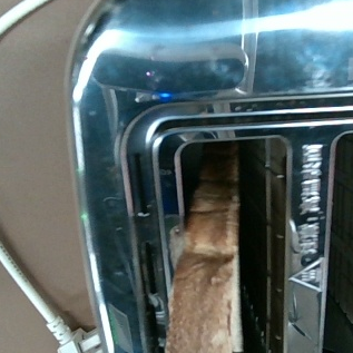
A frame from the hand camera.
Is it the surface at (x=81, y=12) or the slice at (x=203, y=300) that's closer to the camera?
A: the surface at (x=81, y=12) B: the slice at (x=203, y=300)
B
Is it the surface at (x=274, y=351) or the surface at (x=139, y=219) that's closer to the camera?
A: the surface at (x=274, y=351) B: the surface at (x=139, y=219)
B
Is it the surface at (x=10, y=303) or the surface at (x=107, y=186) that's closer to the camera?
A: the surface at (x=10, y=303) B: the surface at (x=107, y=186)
B
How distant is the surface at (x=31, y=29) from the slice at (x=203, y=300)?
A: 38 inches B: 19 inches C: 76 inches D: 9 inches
D
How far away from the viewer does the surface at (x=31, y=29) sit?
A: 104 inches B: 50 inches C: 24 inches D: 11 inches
D
